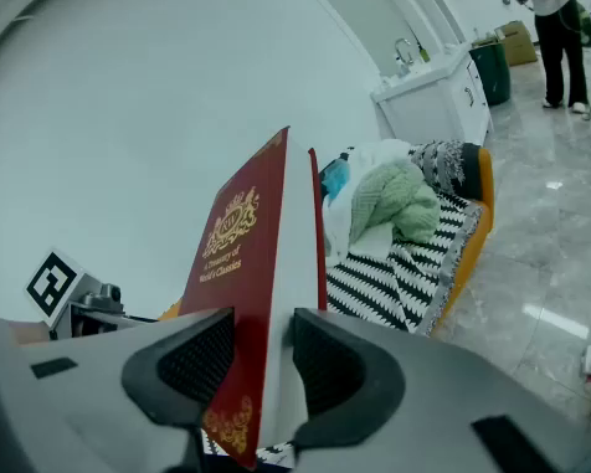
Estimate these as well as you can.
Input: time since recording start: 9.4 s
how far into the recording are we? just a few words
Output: 9.4 s in
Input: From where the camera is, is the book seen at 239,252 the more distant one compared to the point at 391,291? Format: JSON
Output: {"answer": false}
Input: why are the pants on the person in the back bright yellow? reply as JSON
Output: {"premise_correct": false, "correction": "the person's pants are black, not yellow"}
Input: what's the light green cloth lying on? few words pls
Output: a black-and-white patterned cover
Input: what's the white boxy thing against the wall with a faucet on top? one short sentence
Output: It's a sink cabinet.
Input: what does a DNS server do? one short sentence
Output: It translates domain names into IP addresses.
